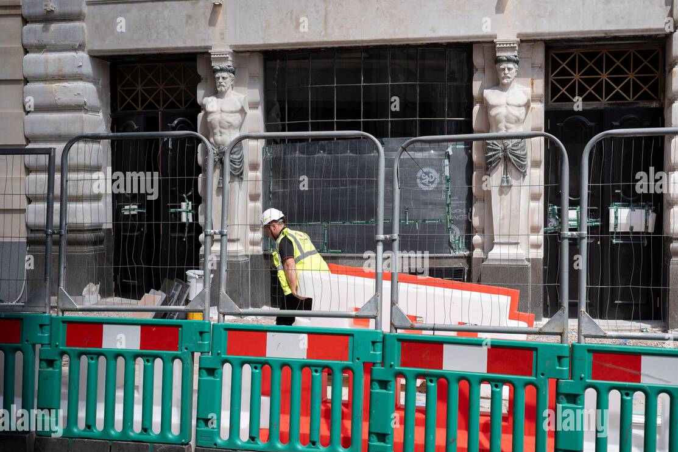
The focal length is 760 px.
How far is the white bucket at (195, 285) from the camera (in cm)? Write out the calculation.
Opposite edges: (191, 269), (191, 300)
Real size ≈ 35.8 cm
Size in the image = 300 - 269 = 31 px
Depth = focal length · real size / size in the image = 760 · 35.8 / 31 = 877.7 cm
